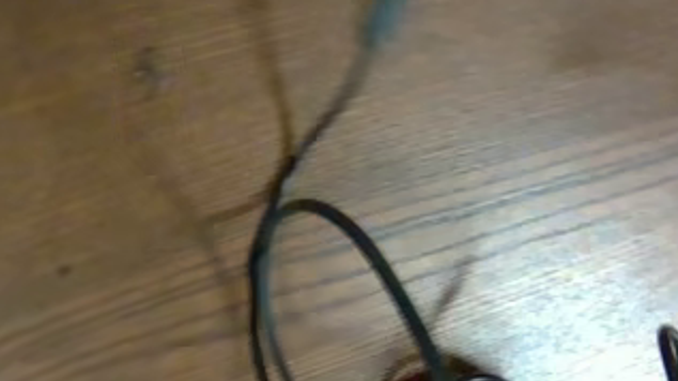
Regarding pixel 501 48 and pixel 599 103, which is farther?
pixel 599 103

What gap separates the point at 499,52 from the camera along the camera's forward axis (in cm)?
27.5

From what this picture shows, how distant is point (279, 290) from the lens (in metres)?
0.258

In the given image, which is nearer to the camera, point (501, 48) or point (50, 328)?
point (50, 328)

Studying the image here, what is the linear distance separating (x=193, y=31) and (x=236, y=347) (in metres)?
0.115

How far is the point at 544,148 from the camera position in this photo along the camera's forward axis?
0.290m

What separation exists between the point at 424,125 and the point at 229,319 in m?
0.103

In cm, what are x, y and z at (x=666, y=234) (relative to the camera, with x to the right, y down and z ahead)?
(14.1, 2.0, 32.1)

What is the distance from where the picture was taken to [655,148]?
310 mm

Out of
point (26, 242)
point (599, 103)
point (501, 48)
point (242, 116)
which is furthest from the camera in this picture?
point (599, 103)

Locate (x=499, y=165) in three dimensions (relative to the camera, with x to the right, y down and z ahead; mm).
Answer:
(61, -9, 283)

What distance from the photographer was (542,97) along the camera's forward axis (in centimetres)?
28.5

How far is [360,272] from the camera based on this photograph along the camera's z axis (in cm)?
26.9

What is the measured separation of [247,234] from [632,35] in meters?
0.172

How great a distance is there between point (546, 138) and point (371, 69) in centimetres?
8.0

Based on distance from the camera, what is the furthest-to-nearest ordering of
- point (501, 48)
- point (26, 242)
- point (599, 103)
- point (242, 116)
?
point (599, 103) > point (501, 48) > point (242, 116) > point (26, 242)

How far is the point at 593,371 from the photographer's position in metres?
0.320

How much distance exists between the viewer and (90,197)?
22.7 centimetres

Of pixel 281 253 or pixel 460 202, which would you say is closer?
pixel 281 253

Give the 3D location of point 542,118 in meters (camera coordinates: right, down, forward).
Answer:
(0.078, -0.027, 0.287)

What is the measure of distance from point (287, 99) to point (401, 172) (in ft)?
0.172

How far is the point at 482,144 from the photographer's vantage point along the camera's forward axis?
10.98 inches

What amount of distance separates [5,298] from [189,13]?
0.373ft
